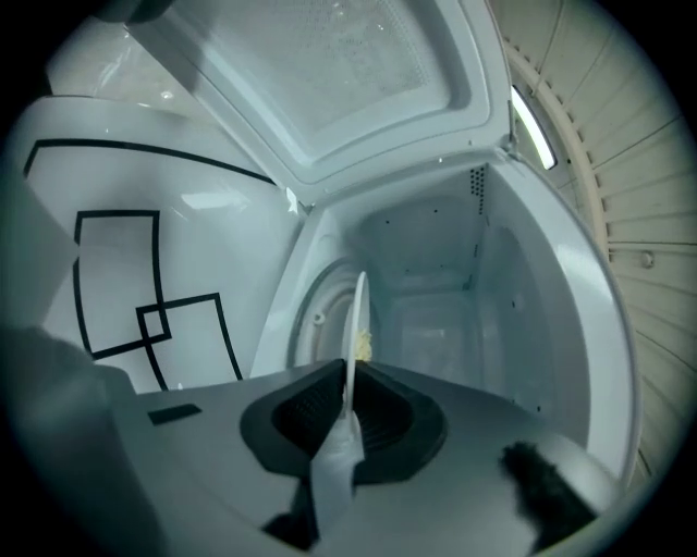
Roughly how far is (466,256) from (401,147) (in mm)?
189

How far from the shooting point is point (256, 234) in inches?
6.11

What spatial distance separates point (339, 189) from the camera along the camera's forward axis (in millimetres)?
173

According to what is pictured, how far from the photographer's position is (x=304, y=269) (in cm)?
16.3

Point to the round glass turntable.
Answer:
[308, 316]

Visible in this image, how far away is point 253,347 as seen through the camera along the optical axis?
13.7cm

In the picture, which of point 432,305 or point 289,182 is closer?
point 289,182

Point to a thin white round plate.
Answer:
(356, 310)

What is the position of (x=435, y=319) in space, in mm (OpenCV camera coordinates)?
(170, 87, 310)

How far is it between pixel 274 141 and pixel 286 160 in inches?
0.92

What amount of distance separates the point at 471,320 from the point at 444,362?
95 millimetres

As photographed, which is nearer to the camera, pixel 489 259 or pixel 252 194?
pixel 252 194

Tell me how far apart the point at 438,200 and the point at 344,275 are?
0.14 meters

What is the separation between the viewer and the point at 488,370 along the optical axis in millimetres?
200

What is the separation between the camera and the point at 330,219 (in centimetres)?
19.9

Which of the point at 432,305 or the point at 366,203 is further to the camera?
the point at 432,305

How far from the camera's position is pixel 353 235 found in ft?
0.74

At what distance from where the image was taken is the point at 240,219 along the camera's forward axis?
0.14 meters

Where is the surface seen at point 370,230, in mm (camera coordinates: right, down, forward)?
(25, -63, 216)
